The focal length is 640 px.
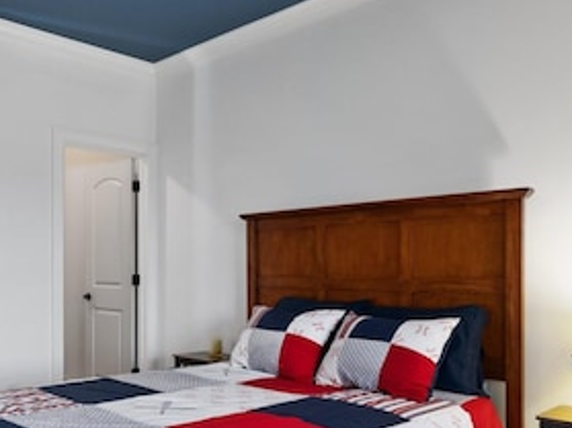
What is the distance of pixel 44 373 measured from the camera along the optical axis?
4.10 metres

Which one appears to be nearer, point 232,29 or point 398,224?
point 398,224

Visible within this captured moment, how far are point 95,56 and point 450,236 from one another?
2.84 meters

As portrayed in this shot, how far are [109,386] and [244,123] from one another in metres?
2.14

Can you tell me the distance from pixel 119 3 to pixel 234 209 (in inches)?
58.3

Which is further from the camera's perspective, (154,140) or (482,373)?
(154,140)

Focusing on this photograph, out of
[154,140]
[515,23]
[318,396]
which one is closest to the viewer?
[318,396]

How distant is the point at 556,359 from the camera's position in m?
2.96

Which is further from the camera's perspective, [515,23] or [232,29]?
[232,29]

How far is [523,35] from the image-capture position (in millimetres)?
3193

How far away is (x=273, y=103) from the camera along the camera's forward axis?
13.8 feet

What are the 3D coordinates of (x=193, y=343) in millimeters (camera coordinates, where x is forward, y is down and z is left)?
(4548, 939, 676)

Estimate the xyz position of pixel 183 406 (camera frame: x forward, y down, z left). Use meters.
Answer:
(2.42, 0.75, 0.40)

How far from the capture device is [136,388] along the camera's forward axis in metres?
2.78

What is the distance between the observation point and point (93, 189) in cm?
534

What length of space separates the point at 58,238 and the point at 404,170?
7.63 ft

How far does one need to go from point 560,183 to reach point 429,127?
2.36ft

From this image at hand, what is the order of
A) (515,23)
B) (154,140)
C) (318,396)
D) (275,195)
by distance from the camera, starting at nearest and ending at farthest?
(318,396) < (515,23) < (275,195) < (154,140)

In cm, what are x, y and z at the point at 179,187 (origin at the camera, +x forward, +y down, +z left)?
(477, -19, 81)

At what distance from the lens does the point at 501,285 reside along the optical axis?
10.1 ft

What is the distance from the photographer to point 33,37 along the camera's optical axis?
4244 millimetres

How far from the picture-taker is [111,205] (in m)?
5.14

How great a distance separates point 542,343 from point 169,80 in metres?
3.22
